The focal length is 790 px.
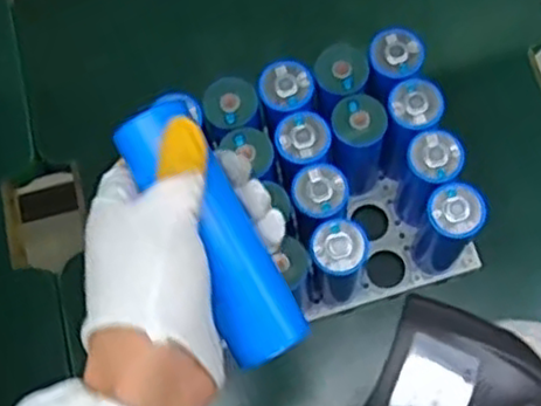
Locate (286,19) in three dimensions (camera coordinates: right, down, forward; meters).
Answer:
(0.014, -0.155, 0.668)

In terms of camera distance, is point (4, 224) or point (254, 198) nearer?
point (254, 198)

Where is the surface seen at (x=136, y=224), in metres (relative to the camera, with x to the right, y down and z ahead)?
(-0.057, 0.009, 0.339)

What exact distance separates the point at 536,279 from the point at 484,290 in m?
0.04

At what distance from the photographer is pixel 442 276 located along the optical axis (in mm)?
612

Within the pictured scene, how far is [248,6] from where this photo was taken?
2.224 ft

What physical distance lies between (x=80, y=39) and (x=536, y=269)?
0.45 m

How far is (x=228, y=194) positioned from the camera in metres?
0.38

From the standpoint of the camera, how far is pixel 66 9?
2.375 ft

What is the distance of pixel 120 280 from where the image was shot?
1.090 feet

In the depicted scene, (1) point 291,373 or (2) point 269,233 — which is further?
(1) point 291,373

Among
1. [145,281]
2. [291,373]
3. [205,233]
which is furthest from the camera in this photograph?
[291,373]

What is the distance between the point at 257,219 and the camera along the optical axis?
1.258 feet

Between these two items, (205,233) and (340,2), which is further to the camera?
(340,2)

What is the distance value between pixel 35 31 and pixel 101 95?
0.09 meters

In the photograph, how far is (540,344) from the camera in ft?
1.20

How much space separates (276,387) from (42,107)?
36.1 cm

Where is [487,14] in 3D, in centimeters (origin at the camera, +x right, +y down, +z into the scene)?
(19.0, -16.5, 68.1)

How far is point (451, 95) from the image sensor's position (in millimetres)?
671

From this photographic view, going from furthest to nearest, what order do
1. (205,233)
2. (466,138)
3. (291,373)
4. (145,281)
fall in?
1. (291,373)
2. (466,138)
3. (205,233)
4. (145,281)

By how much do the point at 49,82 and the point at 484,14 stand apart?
1.272 ft

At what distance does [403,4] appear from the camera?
26.95 inches

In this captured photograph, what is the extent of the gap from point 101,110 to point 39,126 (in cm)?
5.6
